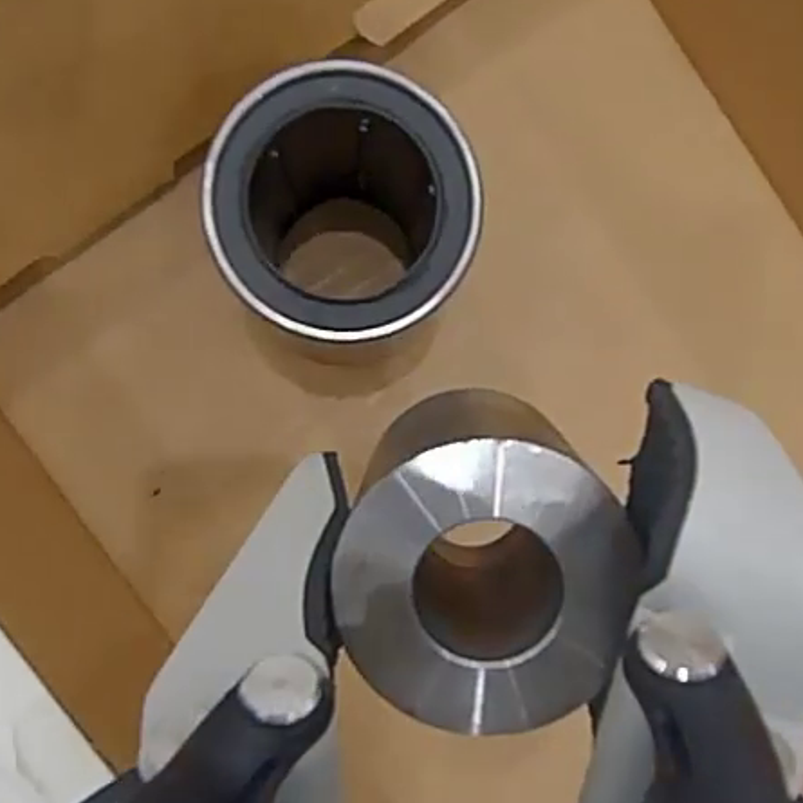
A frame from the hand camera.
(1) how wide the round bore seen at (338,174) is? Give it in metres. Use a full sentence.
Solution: The true width of the round bore seen at (338,174) is 0.05 metres.
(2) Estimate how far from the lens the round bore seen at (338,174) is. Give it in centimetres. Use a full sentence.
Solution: In camera coordinates, the round bore seen at (338,174) has a depth of 19 centimetres.
